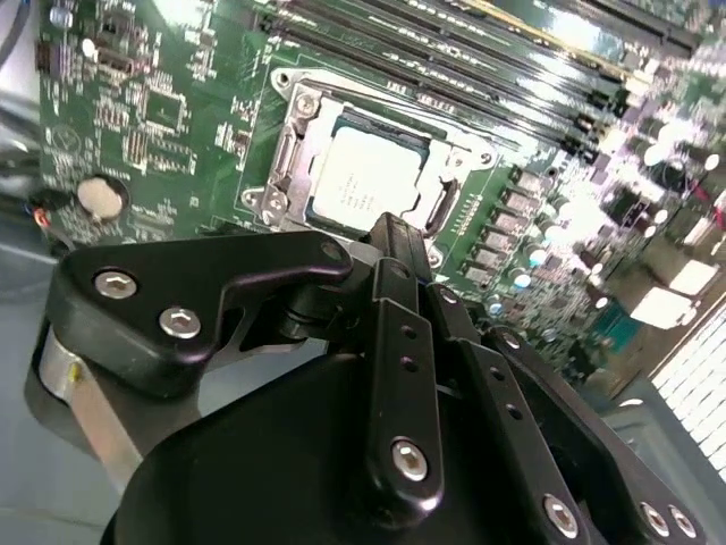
The nearer to the camera, of point [347, 324] and point [60, 495], is point [347, 324].
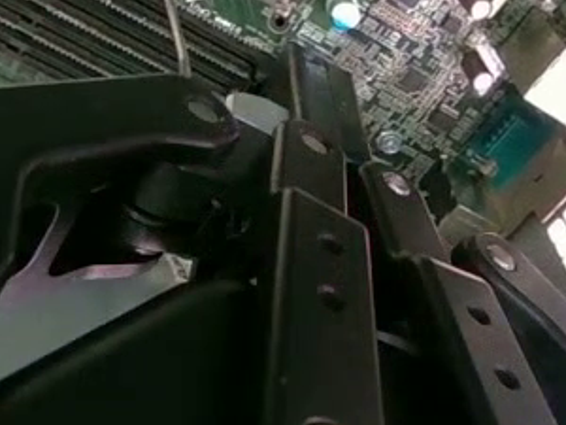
The nearer to the camera, of point [38, 220] and point [427, 148], is point [38, 220].
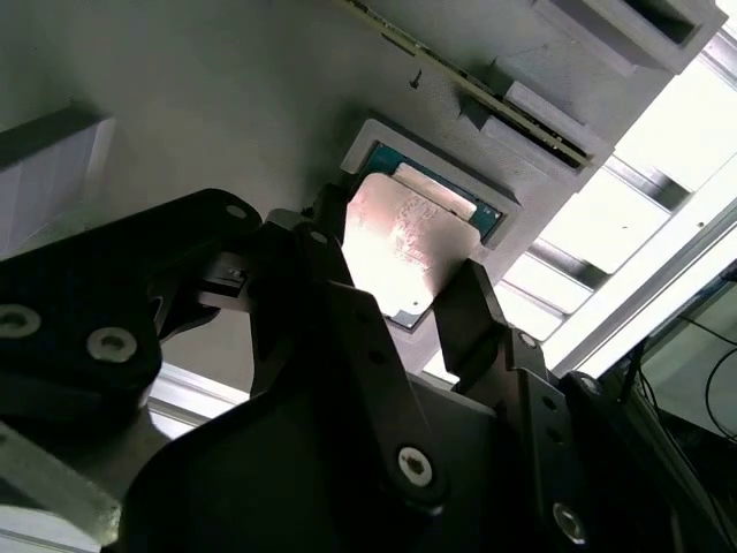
The nearer to the camera, of point [382, 96] and point [257, 307], is point [257, 307].
